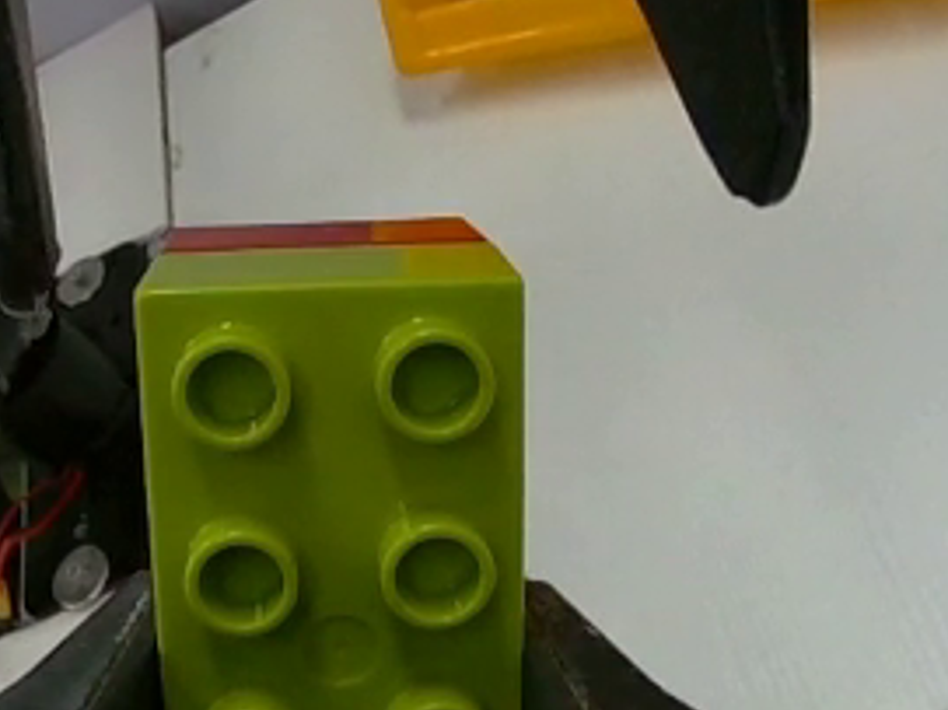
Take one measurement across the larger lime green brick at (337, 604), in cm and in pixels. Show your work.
True span ≈ 3.0 cm
Edges: (159, 611), (519, 597)
Apparent span = √((519 − 159)² + (611 − 597)²) = 360 px
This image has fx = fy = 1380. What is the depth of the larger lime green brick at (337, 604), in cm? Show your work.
Distance from the camera = focal length × true span ÷ apparent span = 1380 × 3.0 ÷ 360 = 11.5 cm
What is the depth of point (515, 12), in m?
0.596
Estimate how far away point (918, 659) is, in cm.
41.9
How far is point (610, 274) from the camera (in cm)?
55.2
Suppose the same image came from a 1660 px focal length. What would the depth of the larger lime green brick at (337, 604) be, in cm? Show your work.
Distance from the camera = focal length × true span ÷ apparent span = 1660 × 3.0 ÷ 360 = 13.8 cm
